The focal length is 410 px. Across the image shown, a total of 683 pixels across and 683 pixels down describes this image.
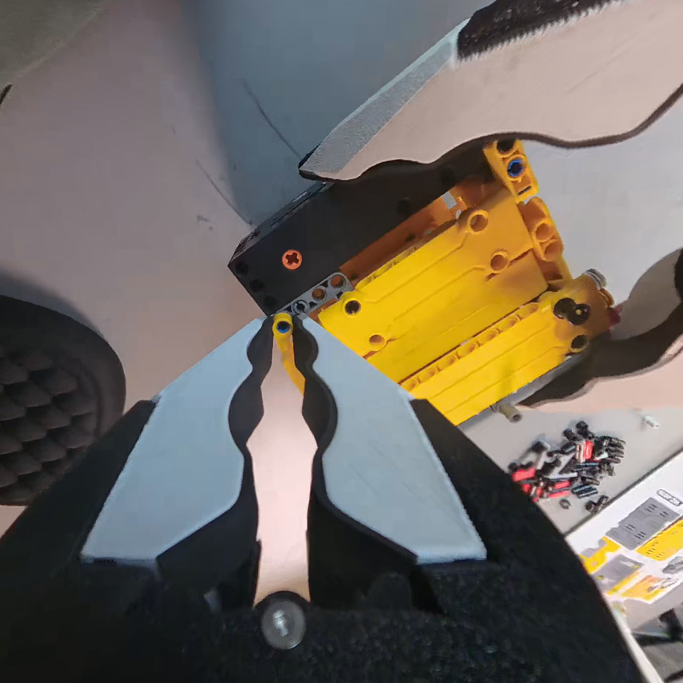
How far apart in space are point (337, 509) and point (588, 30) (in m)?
0.096

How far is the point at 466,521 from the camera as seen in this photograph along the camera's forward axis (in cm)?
7.0

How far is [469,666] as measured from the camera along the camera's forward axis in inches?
1.91

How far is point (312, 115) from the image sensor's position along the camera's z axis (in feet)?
0.613

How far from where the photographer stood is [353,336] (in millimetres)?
150

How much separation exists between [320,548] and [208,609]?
31 millimetres

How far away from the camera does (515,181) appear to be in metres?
0.141

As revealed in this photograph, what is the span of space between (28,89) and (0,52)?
32 millimetres

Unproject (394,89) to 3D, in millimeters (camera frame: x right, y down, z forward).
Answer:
(12, -62, 108)

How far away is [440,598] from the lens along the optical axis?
59mm

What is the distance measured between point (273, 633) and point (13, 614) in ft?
0.118

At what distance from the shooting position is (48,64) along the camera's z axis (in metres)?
0.151

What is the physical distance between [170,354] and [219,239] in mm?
70

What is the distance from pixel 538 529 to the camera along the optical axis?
0.233 feet

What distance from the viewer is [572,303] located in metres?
0.147

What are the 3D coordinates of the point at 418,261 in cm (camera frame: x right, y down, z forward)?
(2.4, -2.6, 14.4)

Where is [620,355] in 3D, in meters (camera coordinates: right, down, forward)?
(0.087, 0.005, 0.144)
